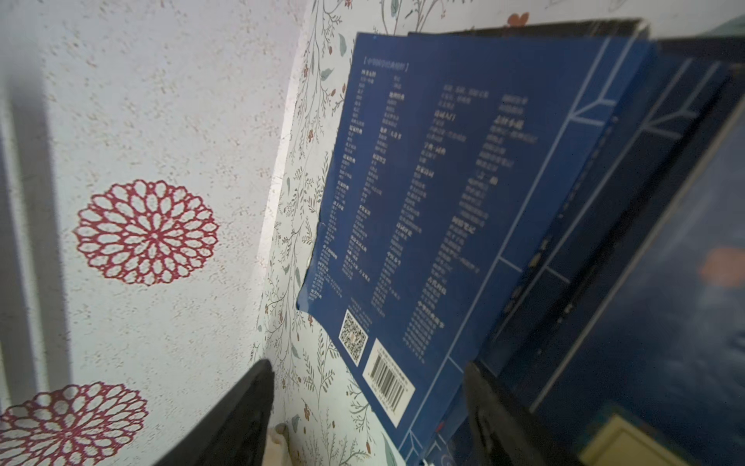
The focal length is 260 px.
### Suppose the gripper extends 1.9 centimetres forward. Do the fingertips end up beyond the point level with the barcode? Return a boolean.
False

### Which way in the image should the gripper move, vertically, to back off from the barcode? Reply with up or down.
Up.

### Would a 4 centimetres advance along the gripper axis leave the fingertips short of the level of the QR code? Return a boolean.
True

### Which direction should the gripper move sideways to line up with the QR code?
Left.

